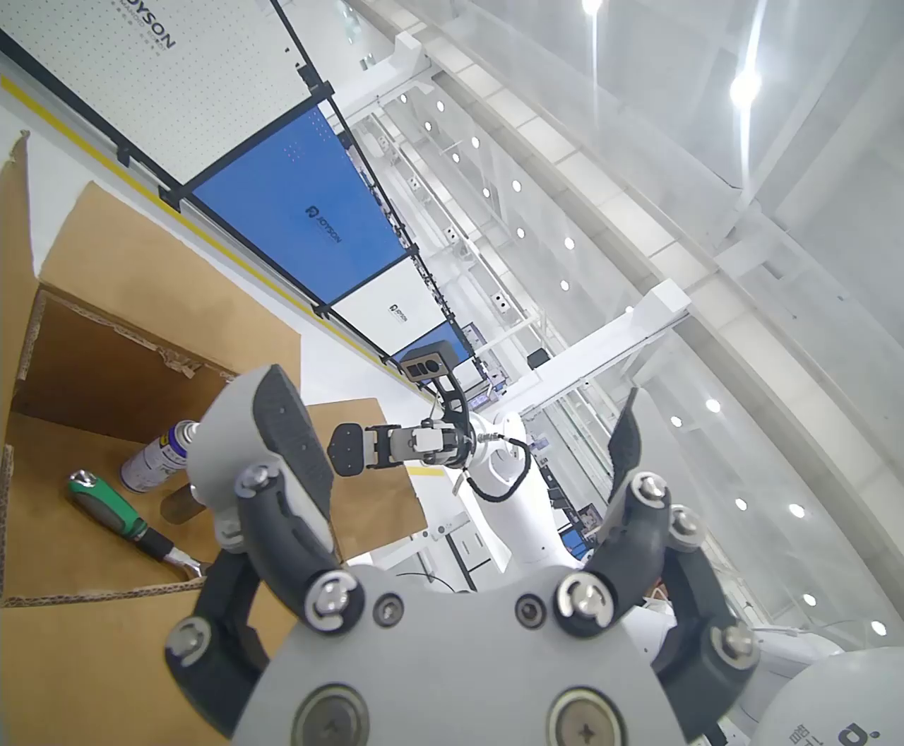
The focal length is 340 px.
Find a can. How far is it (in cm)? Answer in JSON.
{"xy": [164, 457], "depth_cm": 34.6}
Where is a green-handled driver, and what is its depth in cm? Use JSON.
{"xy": [92, 493], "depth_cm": 30.2}
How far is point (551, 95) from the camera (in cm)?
597.3
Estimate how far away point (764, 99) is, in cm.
339.9
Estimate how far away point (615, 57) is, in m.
4.65
